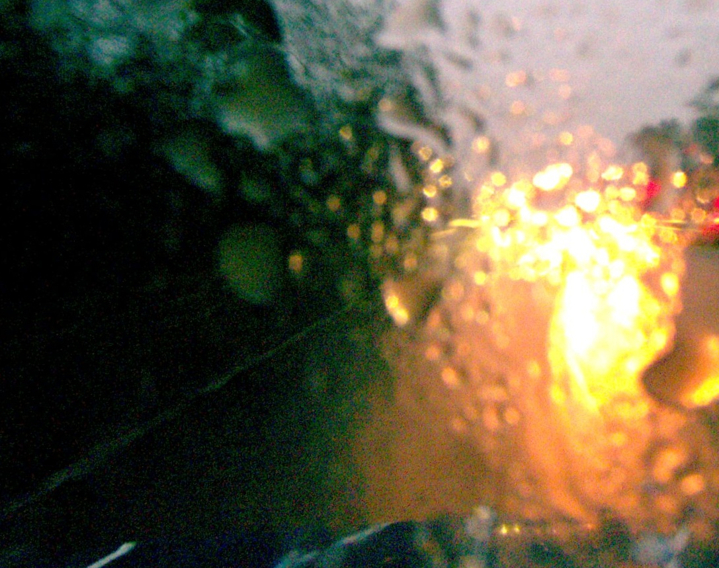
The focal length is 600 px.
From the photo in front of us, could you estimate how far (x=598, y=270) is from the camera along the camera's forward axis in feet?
56.2

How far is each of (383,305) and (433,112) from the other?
116 ft

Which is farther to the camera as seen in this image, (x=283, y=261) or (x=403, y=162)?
(x=403, y=162)

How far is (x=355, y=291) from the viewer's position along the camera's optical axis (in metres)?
13.3

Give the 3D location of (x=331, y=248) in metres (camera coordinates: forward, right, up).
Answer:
(31.08, -1.30, 1.80)

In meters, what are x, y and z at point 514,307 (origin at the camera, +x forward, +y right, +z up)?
(10.07, 2.63, -0.41)

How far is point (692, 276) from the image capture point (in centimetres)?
1342

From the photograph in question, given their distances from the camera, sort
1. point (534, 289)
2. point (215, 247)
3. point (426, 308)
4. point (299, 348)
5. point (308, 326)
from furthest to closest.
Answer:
point (215, 247)
point (534, 289)
point (426, 308)
point (308, 326)
point (299, 348)

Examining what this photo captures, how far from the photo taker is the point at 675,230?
29.3m

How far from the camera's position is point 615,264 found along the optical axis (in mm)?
16928

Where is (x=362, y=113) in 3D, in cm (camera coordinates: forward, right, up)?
(4396, 21, 1244)

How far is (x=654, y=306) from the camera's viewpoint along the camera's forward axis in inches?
379

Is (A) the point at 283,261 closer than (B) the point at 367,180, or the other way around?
(A) the point at 283,261

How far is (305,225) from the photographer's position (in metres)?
30.9

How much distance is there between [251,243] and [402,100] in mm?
31549

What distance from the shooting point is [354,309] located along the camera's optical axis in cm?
1124

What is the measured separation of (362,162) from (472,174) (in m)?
43.7

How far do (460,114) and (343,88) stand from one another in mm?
10982

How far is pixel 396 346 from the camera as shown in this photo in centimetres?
790

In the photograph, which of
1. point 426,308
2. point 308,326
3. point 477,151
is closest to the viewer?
point 477,151

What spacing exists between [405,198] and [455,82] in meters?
23.9

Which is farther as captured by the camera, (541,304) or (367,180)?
(367,180)

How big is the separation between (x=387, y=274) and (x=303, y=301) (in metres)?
5.90
